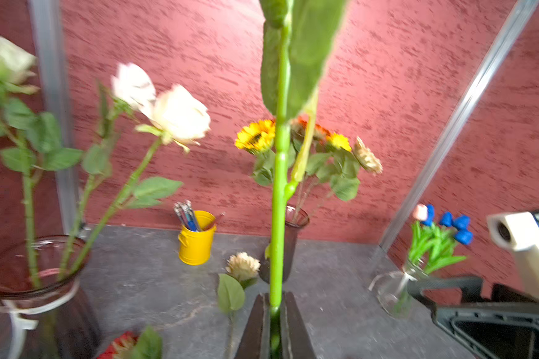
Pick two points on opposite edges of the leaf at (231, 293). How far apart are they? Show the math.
Actual span ≈ 7.1 cm
Edges: (217, 293), (244, 293)
Span in the image = 244 − 217 = 27 px
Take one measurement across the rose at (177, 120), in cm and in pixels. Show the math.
Actual span ≈ 5.7 cm
Edges: (165, 135), (196, 99)
Span in the image = √((196 − 165)² + (135 − 99)²) = 48 px
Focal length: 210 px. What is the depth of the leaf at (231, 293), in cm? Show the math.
Distance = focal length × actual span / span in the image = 210 × 7.1 / 27 = 55.2 cm
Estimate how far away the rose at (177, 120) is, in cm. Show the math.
Distance = focal length × actual span / span in the image = 210 × 5.7 / 48 = 24.9 cm
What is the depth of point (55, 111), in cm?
47.8
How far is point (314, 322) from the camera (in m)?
0.560
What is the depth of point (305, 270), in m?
0.712
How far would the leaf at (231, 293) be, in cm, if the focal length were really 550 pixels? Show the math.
Distance = focal length × actual span / span in the image = 550 × 7.1 / 27 = 144.6 cm
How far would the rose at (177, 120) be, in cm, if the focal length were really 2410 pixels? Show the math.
Distance = focal length × actual span / span in the image = 2410 × 5.7 / 48 = 286.2 cm
